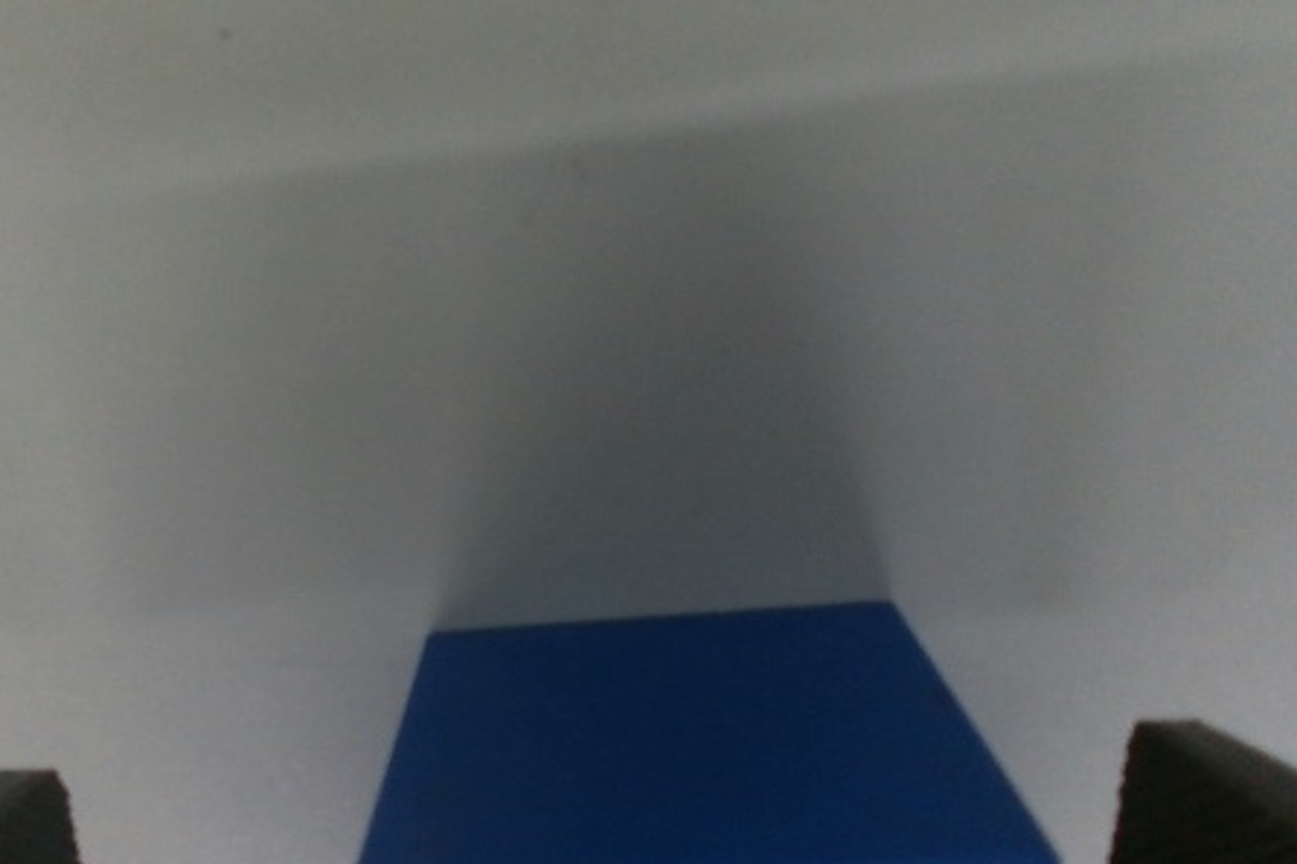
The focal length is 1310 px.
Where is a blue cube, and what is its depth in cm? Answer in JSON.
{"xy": [708, 853], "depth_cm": 10.6}
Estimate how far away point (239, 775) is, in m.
0.163
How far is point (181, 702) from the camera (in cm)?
16.0
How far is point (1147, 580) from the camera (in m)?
0.150
